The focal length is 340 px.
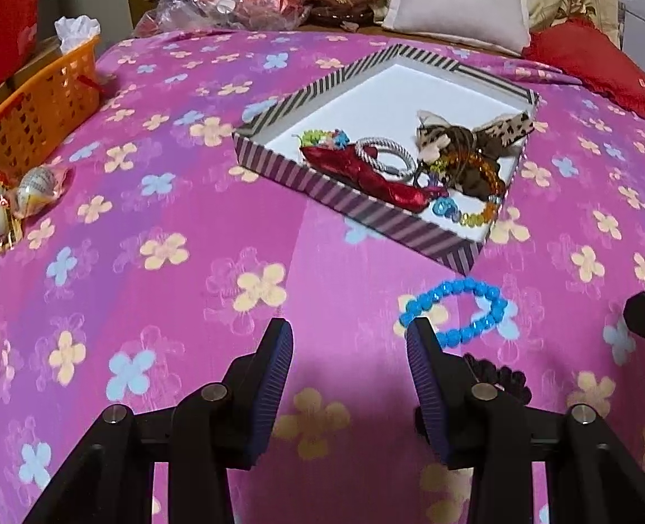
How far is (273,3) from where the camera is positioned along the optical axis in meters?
0.674

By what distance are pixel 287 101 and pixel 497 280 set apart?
0.254m

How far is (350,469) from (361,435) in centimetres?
2.0

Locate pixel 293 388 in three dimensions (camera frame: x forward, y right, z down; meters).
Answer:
(0.186, -0.017, 0.072)

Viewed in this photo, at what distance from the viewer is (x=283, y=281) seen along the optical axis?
231 mm

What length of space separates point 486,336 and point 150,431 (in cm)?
19.5

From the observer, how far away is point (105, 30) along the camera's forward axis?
1.018 metres

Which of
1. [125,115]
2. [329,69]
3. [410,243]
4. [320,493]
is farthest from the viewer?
[329,69]

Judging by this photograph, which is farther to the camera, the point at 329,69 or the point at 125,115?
the point at 329,69

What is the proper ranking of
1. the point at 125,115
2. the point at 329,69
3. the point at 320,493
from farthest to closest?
the point at 329,69
the point at 125,115
the point at 320,493

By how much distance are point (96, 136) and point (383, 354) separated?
17.53 inches

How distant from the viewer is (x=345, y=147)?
291 mm

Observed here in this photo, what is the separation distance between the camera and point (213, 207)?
0.276m

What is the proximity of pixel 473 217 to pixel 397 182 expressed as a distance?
2.63 inches

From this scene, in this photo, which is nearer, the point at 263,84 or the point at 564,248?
the point at 564,248

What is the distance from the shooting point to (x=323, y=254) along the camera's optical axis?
0.800 ft

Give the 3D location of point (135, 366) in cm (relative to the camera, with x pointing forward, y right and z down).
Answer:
(19.2, -12.2, 6.9)

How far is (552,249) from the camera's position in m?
0.239

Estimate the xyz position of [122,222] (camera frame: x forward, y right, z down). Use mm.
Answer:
(270, -181, -32)

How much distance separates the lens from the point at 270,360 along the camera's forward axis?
0.321ft

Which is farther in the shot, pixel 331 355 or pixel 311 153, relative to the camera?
pixel 311 153

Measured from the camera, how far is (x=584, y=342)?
0.614 feet

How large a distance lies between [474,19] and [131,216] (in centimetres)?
86.9
